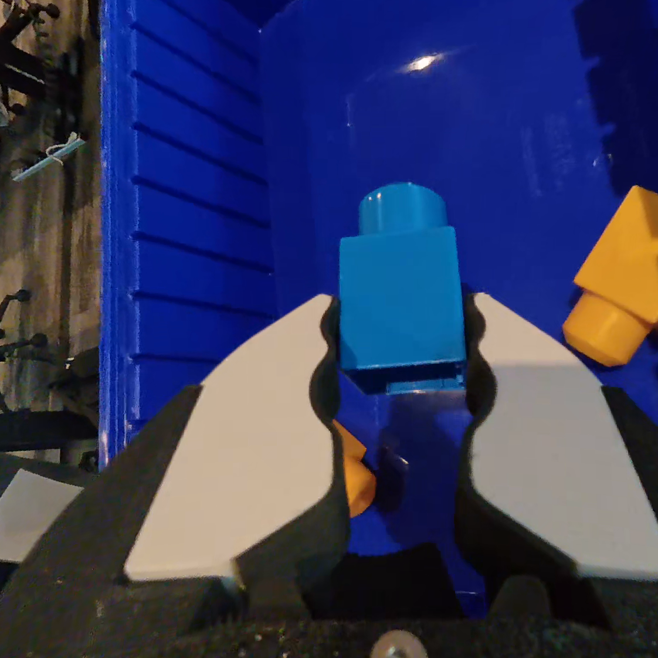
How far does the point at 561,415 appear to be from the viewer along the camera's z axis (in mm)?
79

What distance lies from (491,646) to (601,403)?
0.05 m

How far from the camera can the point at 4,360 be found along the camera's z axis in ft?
9.45

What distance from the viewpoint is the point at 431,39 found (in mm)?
259

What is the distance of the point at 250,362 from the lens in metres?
0.10

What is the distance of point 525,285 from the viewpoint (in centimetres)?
20.5

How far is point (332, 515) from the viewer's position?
0.07 m

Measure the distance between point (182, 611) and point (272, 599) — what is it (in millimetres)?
11

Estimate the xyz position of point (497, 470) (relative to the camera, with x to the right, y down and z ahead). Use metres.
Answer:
(0.027, 0.023, 0.071)

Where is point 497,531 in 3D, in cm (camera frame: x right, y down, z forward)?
(2.4, 2.9, 6.4)

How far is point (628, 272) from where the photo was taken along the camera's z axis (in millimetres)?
148

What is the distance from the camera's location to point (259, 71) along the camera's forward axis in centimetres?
36.1

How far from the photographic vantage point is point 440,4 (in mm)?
257

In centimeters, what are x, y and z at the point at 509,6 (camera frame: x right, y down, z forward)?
(9.1, -15.9, 22.7)
